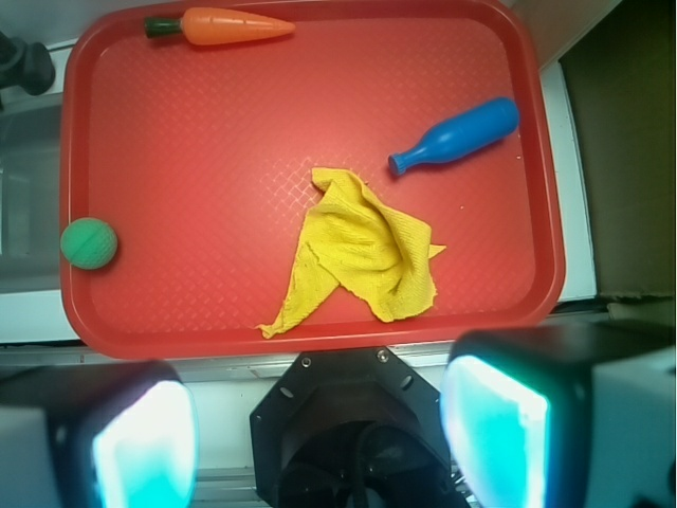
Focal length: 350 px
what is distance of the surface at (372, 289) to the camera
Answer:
around 28.4 centimetres
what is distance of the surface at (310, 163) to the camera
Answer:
around 29.6 centimetres
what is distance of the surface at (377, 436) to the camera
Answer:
around 19.6 centimetres
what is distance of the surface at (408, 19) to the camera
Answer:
around 30.5 centimetres
